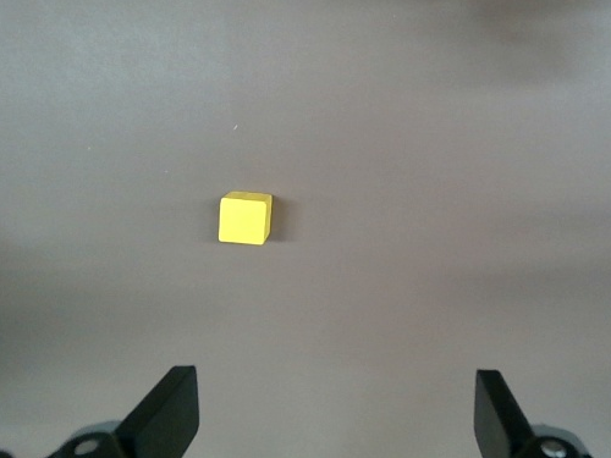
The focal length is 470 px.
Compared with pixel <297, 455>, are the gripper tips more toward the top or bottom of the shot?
top
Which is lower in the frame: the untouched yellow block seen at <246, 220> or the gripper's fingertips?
the gripper's fingertips
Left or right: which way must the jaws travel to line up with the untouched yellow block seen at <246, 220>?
left
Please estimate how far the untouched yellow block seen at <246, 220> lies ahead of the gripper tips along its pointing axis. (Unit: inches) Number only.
14.2
